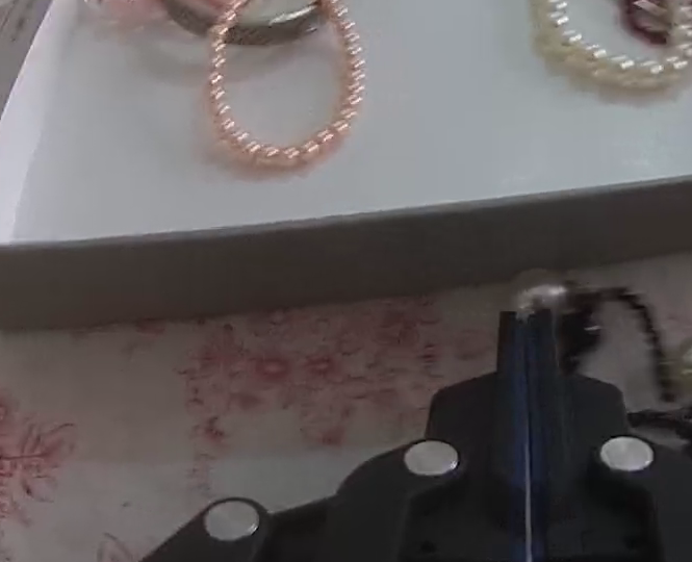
Which one's further back, point x=129, y=376 or point x=564, y=79? Tell me briefly. -> Point x=564, y=79 sits farther back.
What depth would a depth sensor at the camera report for point x=390, y=508? In centimeters, please. Tell me briefly. -> Its depth is about 7.8 cm.
From where the camera stands, is point x=536, y=25 or point x=541, y=559 closer? Tell me briefly. -> It looks like point x=541, y=559 is nearer.
Point x=328, y=150 is how far from the camera? In centimeters, please. Tell me briefly. -> That's 17.1 cm.
Could you estimate how far point x=28, y=30 is from the camera? In centimeters, please. Tell me briefly. -> I'd estimate 17.4 cm.
Compute the norm of the vector from point x=328, y=150 to point x=536, y=25. In centimeters, please. Tell me briefly. -> Roughly 8.7 cm.
Please determine how far apart point x=28, y=30 and point x=129, y=376 are. In centimeters, please. Tell me briefly. -> About 11.3 cm apart.
How far is it from point x=541, y=559 over to point x=564, y=79? In centimeters, please. Tell me briefly. -> Roughly 15.2 cm.
